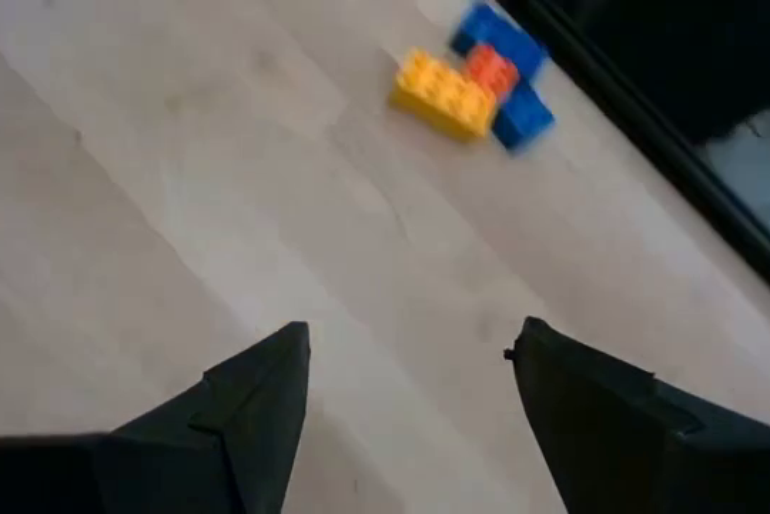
<question>Is the small blue brick seen at x=522, y=122's width bigger than 74 millimetres? Answer in JSON.</question>
<answer>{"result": false}</answer>
<question>Is the yellow block seen at x=434, y=93's width bigger than 90 millimetres? Answer in JSON.</question>
<answer>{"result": false}</answer>
<question>Is the small orange brick seen at x=491, y=70's width bigger than 20 millimetres? Answer in JSON.</question>
<answer>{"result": true}</answer>
<question>Work out how far the small orange brick seen at x=491, y=70 is from the camera's viewpoint. I need it in mm. Answer in JSON.</question>
<answer>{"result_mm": 302}</answer>
